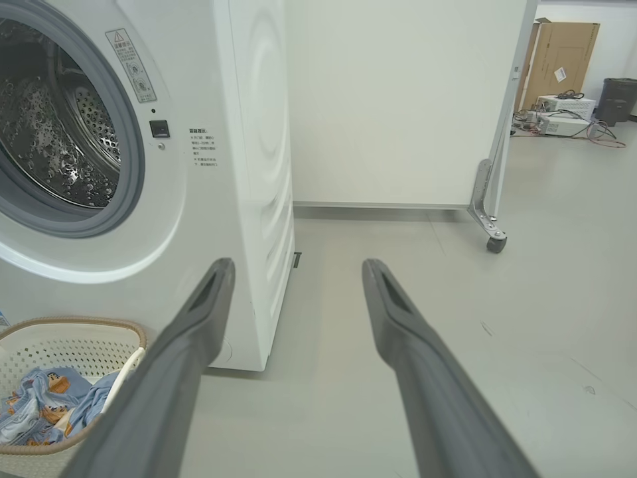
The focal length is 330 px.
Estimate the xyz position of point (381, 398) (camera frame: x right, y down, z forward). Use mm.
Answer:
(109, 278, 586)

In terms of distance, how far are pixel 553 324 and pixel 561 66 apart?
8.851ft

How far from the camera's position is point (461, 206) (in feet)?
3.658

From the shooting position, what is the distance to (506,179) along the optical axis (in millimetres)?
1459

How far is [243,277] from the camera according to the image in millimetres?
470

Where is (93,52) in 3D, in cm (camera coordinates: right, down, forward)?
(-24.9, -20.8, 33.2)

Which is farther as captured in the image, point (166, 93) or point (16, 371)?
point (16, 371)

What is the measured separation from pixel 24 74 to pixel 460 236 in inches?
44.05

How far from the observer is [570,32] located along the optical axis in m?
2.455

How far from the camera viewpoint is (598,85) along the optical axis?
2708 mm

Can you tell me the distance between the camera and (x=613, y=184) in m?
1.420

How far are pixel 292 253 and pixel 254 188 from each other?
439 millimetres

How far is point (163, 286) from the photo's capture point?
1.593ft

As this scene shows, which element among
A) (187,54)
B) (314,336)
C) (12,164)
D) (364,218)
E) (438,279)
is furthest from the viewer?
(364,218)

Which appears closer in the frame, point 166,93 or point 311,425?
point 166,93

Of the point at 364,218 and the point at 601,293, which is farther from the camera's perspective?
the point at 364,218

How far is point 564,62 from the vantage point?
256.0 centimetres

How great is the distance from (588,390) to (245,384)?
0.611 meters

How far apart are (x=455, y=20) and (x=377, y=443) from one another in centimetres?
96.0

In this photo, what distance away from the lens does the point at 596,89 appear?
8.932ft

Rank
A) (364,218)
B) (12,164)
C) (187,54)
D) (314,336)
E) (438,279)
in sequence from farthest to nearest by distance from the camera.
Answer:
(364,218)
(438,279)
(314,336)
(12,164)
(187,54)

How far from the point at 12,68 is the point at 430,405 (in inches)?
28.31

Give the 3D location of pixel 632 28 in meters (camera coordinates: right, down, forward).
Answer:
(2.330, -1.558, 2.498)
